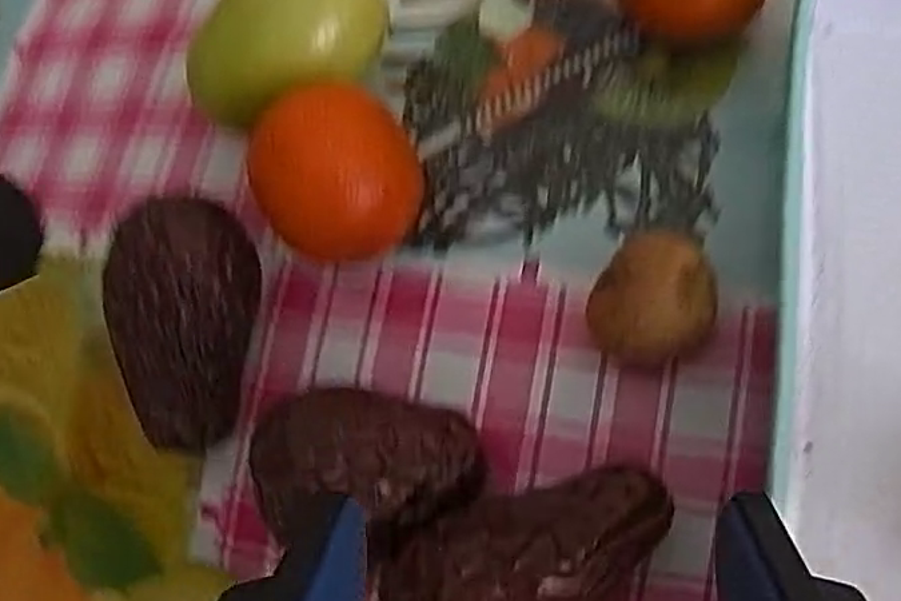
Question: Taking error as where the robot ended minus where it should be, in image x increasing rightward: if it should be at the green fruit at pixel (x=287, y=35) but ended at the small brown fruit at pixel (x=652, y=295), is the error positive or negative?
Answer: Positive

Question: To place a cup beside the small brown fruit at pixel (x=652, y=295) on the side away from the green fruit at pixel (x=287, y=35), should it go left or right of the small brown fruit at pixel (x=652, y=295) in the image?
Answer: Right

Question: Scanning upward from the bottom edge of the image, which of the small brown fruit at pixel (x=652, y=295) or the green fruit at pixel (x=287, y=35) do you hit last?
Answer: The green fruit

